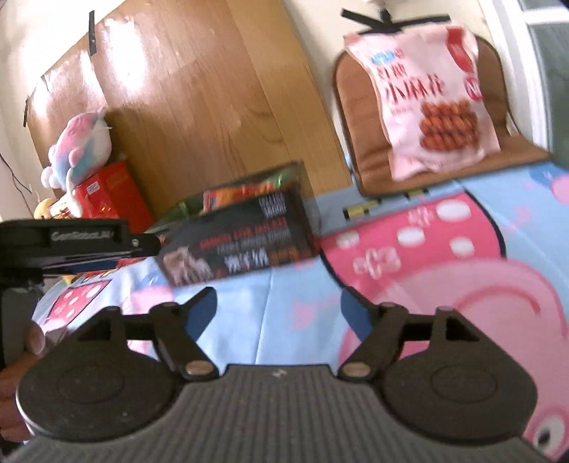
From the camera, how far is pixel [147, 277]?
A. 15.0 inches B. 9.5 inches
A

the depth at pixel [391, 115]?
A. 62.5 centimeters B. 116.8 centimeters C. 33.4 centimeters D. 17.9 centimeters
C

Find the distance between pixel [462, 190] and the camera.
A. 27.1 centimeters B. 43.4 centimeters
A

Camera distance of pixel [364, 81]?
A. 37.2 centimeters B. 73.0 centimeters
A

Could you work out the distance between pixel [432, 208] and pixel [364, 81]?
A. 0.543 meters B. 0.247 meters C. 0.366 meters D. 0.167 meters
B

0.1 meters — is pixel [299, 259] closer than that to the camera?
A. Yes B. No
B

